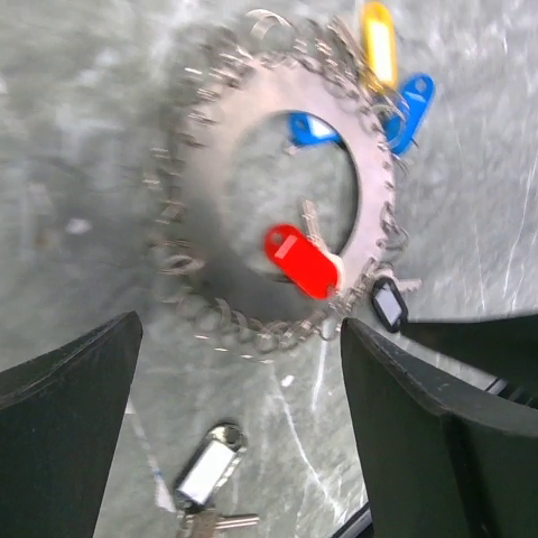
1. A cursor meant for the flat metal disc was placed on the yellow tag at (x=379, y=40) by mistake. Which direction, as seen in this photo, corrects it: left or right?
left
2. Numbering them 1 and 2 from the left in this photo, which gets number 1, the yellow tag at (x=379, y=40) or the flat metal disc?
the flat metal disc
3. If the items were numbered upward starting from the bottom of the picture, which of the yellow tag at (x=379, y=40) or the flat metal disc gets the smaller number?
the flat metal disc
